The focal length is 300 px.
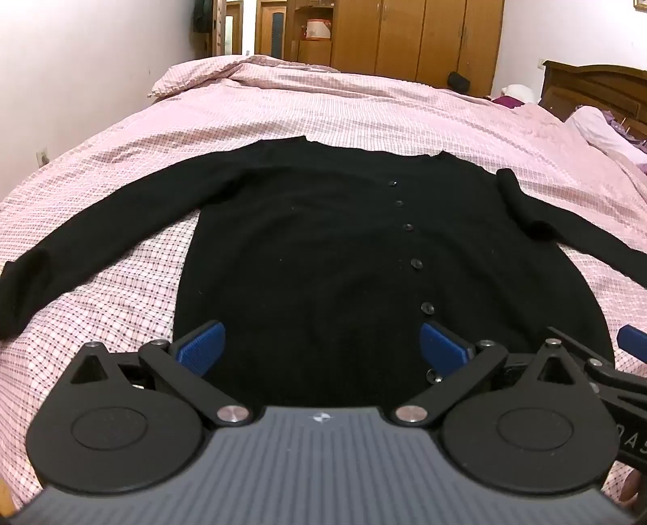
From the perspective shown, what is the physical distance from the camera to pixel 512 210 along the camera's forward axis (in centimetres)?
37.8

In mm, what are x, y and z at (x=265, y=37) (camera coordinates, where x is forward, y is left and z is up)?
(2814, 656, 2519)

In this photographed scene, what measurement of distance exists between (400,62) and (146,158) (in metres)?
2.739

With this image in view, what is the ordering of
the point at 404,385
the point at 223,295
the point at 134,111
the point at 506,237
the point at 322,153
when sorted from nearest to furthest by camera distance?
1. the point at 404,385
2. the point at 223,295
3. the point at 506,237
4. the point at 322,153
5. the point at 134,111

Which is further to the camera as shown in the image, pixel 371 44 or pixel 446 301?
pixel 371 44

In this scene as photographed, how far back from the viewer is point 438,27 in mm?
2093

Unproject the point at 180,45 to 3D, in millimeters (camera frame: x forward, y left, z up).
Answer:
(2133, 1337, 1983)

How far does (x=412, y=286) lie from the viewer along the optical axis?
25.0 centimetres

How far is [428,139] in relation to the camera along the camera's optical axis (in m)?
0.578

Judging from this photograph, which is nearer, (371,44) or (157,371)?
(157,371)

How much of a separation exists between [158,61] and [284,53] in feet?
4.378

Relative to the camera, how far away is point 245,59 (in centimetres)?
99.2

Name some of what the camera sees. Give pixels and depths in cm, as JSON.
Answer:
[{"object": "black cardigan", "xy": [323, 242], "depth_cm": 28.7}, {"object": "bed", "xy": [363, 109], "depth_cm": 77.8}]

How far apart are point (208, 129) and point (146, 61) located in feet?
7.122

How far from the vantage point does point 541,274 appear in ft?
0.896

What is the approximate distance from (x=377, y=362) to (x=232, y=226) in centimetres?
19.0

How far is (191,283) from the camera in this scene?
9.21 inches

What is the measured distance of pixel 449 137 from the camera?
63.8 cm
